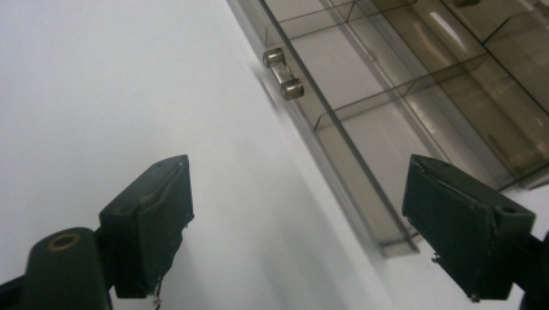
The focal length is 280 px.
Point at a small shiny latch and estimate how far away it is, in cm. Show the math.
Location: (291, 92)
Edges: (270, 50), (297, 98)
Size in pixels = √((297 − 270)² + (98 − 50)²) = 55 px
Real size ≈ 3.4 cm
Distance from the camera = focal length × real size / size in pixels = 280 × 3.4 / 55 = 17.3 cm
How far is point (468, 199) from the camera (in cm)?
6.9
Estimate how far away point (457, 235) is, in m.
0.073
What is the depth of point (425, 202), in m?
0.084
